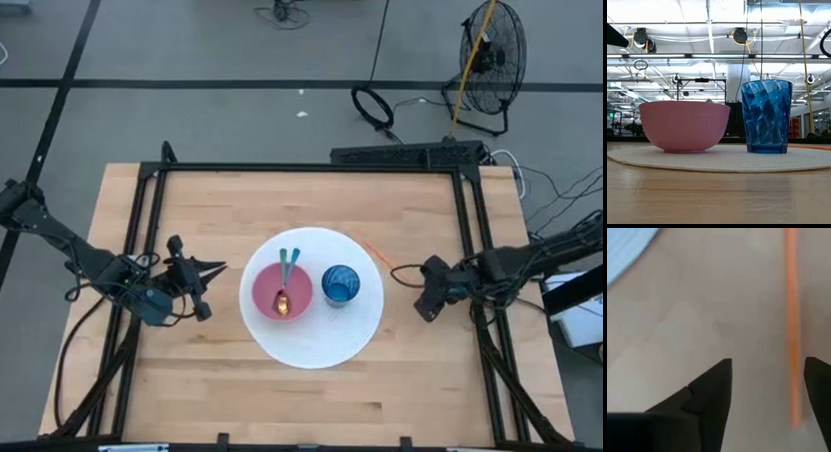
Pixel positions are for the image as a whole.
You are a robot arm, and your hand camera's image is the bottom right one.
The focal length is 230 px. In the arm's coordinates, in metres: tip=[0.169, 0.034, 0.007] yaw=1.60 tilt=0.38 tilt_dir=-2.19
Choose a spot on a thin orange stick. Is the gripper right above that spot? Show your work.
Thin orange stick: at (791, 305)
Going straight down, the gripper lands at: (774, 357)
Offset right in the picture ≈ 0.008 m
Offset up in the picture ≈ 0.028 m
Picture right, in the arm's axes = (cos(yaw), sin(yaw)) = (cos(1.60), sin(1.60)) = (-0.029, 1.000)
Picture up, in the arm's axes = (-sin(yaw), cos(yaw)) = (-1.000, -0.029)
Move = offset right × picture right + offset up × picture up = 0.008 × (-0.029, 1.000) + 0.028 × (-1.000, -0.029) = (-0.028, 0.007) m
New position = tip + move = (0.169, 0.034) + (-0.028, 0.007) = (0.141, 0.041) m
Distance to move = √((-0.028)² + 0.007²) = 0.029 m
Lined up (within 0.02 m)? 0.029 ≥ 0.02, so no
